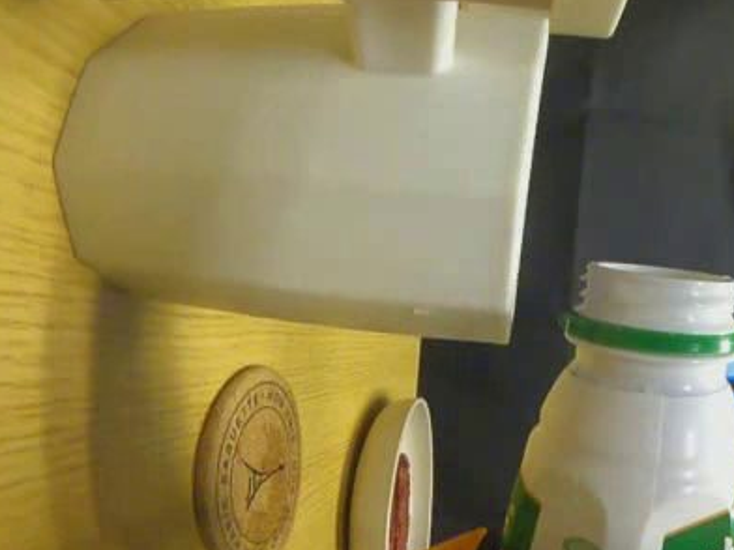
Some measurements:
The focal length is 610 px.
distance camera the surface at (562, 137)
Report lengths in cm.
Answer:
80.6cm
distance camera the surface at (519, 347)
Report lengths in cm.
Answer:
78.6cm
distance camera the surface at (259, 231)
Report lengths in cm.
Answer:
12.8cm
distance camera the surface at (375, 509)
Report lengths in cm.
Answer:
38.3cm
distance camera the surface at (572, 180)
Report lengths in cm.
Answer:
79.6cm
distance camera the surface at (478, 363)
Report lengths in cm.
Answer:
79.6cm
